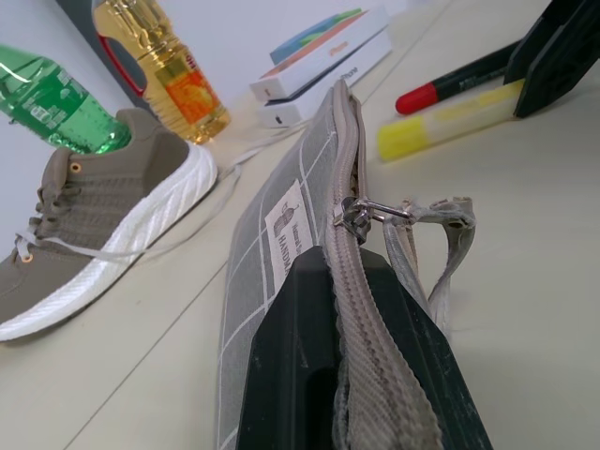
How far back from the lens is point x=389, y=216? Give it in centimetres. Digits only.
=> 8.5
Find the distance between point x=79, y=241 and the camera. Give it in centimetres. Digits only.
=> 32.1
Say the depth of point x=396, y=213. Give it in centimetres. Digits only.
=> 8.3
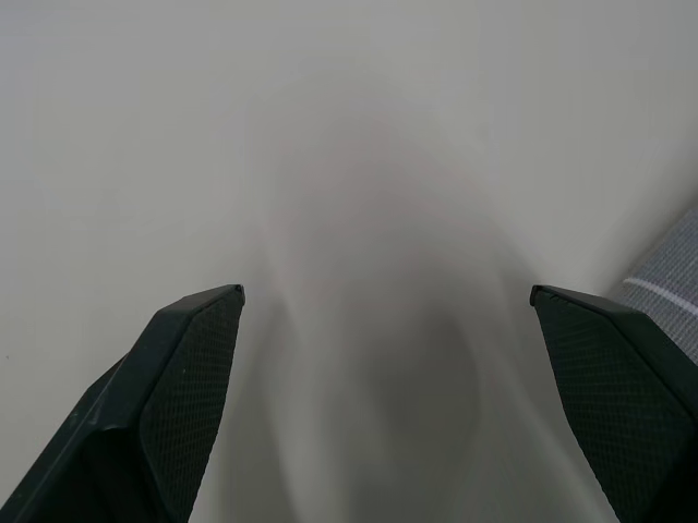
How far back from the lens is point x=672, y=301? Give it in centimetres. Digits only.
=> 10.3
Find the distance between point x=441, y=253 and the camera. Give it in centimetres. Digits only.
=> 12.6
Say the depth of point x=472, y=256. Give it in centimetres. Digits only.
=> 12.4
